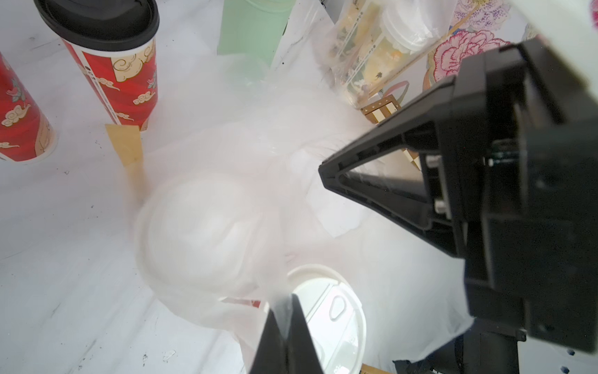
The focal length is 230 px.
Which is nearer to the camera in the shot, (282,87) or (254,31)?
(254,31)

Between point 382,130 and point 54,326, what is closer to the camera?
point 382,130

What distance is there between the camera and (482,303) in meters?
0.085

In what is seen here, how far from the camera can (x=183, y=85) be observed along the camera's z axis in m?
0.375

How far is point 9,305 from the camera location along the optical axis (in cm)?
22.8

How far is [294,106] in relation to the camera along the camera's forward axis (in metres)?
0.458

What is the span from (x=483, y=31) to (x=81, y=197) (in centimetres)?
71.0

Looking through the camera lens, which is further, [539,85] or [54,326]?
[54,326]

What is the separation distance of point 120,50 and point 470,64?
0.255 meters

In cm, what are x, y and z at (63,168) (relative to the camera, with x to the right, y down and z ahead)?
(-29.6, -2.2, 27.7)

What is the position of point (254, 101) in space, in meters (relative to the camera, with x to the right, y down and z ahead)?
(-0.083, -0.148, 0.422)

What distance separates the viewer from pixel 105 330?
254mm

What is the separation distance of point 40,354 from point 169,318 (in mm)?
116

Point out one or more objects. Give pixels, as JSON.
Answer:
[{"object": "clear plastic carrier bag", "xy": [244, 145]}, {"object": "paper-wrapped straw", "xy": [126, 145]}]

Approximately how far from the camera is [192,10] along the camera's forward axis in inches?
16.90

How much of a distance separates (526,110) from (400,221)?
2.67 inches

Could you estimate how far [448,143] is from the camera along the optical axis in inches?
3.46

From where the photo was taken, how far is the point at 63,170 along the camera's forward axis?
277mm
